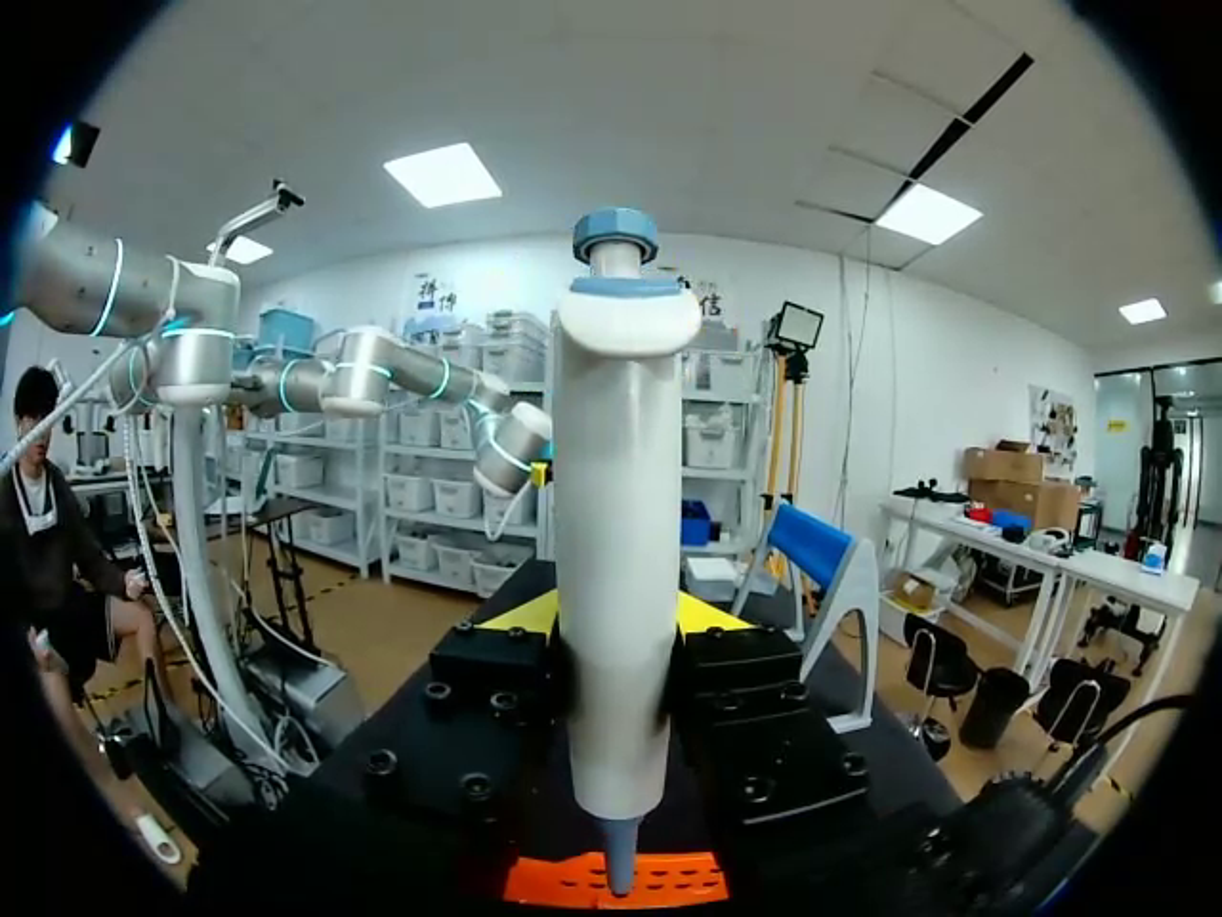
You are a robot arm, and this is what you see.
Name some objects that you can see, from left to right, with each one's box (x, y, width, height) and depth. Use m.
1. white storage bin: [275, 455, 50, 34]; 2.413 m
2. white storage bin: [279, 413, 46, 24]; 2.442 m
3. white storage bin: [309, 508, 46, 36]; 2.462 m
4. white storage bin: [386, 474, 47, 38]; 2.307 m
5. white storage bin: [393, 531, 44, 40]; 2.387 m
6. white storage bin: [399, 403, 40, 44]; 2.347 m
7. white storage bin: [433, 480, 48, 38]; 2.313 m
8. white storage bin: [439, 407, 35, 44]; 2.333 m
9. white storage bin: [483, 483, 54, 50]; 2.303 m
10. white storage bin: [483, 336, 61, 46]; 2.245 m
11. blue storage bin: [680, 501, 32, 45]; 2.107 m
12. white storage bin: [684, 413, 55, 55]; 2.092 m
13. white storage bin: [705, 352, 49, 45]; 2.143 m
14. white table: [882, 497, 182, 187]; 1.703 m
15. cardboard box: [894, 571, 42, 40]; 1.771 m

